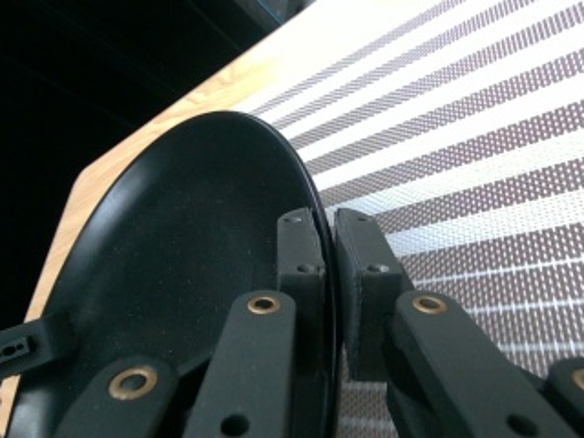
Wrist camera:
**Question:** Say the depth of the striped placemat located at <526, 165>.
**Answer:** Approx. 0.146 m.

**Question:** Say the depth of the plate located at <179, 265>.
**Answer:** Approx. 0.205 m.

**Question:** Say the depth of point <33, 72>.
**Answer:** Approx. 1.061 m.

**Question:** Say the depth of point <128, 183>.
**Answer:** Approx. 0.237 m.

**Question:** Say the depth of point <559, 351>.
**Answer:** Approx. 0.119 m.

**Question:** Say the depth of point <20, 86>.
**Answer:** Approx. 1.035 m.

